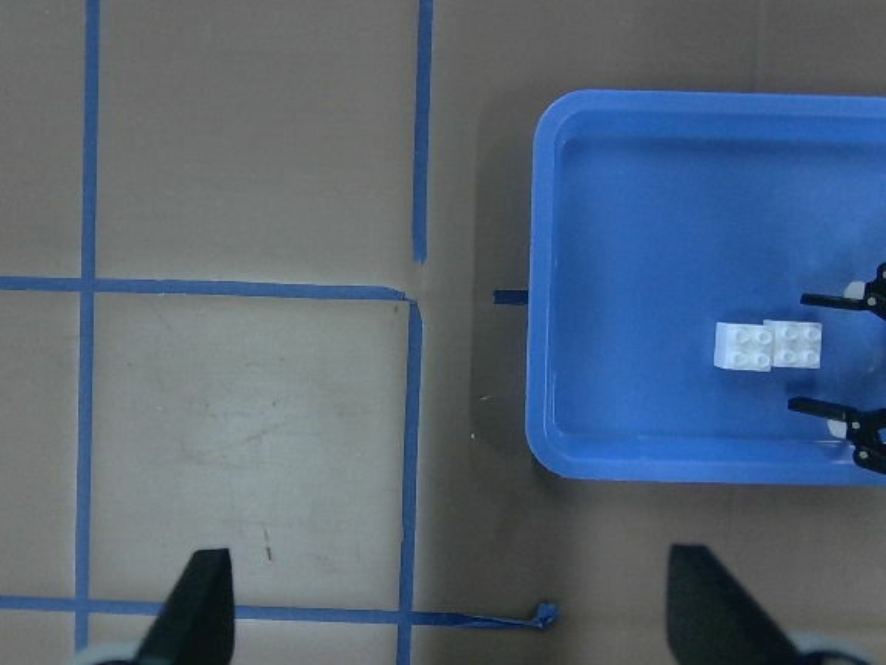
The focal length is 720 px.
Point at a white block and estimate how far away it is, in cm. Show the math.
Pixel: (743, 346)
Endpoints: (716, 345), (771, 348)
Span in pixels = √((771 − 716)² + (348 − 345)²) = 55 px
Actual span ≈ 3.6 cm
Depth = focal length × actual span / span in pixels = 720 × 3.6 / 55 = 47.1 cm
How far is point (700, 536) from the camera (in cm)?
53.0
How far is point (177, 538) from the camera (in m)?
0.535
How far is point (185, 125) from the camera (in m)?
0.503
